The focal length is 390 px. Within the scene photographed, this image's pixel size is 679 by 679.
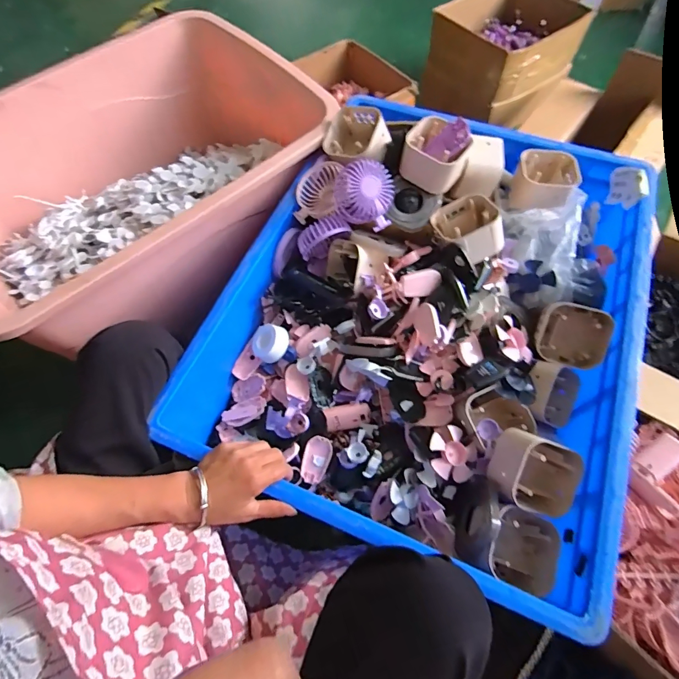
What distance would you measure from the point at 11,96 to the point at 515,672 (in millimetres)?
1187

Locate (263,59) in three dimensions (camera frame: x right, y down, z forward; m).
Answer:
(-0.146, -0.540, 0.754)

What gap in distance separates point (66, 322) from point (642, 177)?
3.005ft

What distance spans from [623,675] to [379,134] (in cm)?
80.8

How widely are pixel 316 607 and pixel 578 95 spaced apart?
1.315 m

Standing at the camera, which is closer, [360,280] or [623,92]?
[360,280]

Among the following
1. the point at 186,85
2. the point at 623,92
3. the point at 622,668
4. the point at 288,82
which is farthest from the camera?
the point at 623,92

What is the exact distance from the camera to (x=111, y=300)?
57.8 centimetres

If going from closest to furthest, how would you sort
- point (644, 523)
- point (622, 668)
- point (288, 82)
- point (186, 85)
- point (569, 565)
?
point (569, 565), point (622, 668), point (644, 523), point (288, 82), point (186, 85)

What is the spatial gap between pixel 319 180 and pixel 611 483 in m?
0.581

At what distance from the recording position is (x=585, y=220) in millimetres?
705

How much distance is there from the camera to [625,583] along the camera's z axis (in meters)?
0.577

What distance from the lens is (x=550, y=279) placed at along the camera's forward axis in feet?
1.963

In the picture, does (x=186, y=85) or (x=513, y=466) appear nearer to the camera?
(x=513, y=466)

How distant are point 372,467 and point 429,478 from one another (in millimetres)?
80

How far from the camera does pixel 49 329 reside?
55.3 cm

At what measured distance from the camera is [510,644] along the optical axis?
46.6 centimetres

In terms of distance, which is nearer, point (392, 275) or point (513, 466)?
point (513, 466)

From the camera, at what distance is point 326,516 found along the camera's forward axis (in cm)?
42.4

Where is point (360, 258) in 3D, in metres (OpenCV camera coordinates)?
(0.032, -0.124, 0.596)

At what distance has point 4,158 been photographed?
0.764 meters

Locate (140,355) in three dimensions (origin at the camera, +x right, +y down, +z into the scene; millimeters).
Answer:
(-230, 18, 451)

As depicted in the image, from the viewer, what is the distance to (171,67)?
0.836 m
